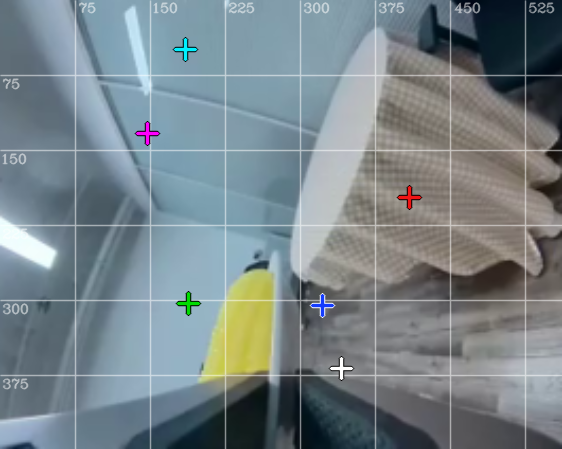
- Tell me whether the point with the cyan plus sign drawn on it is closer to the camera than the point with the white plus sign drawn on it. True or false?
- True
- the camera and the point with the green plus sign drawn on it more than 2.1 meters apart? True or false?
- True
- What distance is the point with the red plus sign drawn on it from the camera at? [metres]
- 0.60 meters
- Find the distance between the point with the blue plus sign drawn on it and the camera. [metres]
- 2.70 meters
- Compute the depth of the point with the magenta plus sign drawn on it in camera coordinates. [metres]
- 2.11 meters
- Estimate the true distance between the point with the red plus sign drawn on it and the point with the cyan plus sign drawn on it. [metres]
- 1.51 meters
